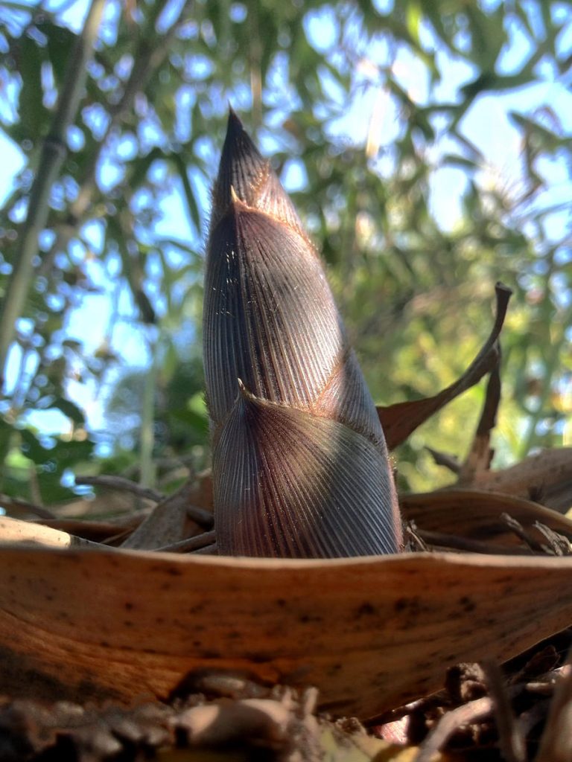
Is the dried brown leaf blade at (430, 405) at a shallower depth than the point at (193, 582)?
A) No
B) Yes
A
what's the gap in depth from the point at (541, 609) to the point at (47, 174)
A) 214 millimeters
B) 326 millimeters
A
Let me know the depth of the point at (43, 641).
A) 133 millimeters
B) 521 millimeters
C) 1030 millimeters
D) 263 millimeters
D
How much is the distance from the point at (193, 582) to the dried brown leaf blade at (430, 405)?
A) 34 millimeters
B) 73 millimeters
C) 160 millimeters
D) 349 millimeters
C
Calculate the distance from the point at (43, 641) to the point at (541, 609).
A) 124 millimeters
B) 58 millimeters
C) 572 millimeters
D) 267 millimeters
A
